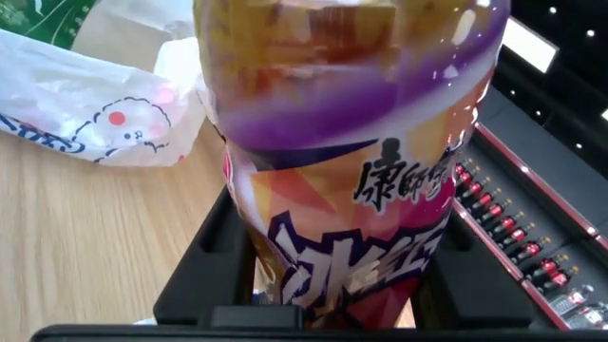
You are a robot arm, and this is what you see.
Give me the depth of the surface at (x=434, y=142).
[A] 62 mm
[B] 34 mm
Answer:
[A] 62 mm
Is the surface at (x=111, y=302) out past 100 mm from the camera?
[A] No
[B] Yes
Answer:
[B] Yes
the surface at (x=85, y=48) further from lens than the surface at (x=267, y=129)
[A] Yes
[B] No
Answer:
[A] Yes
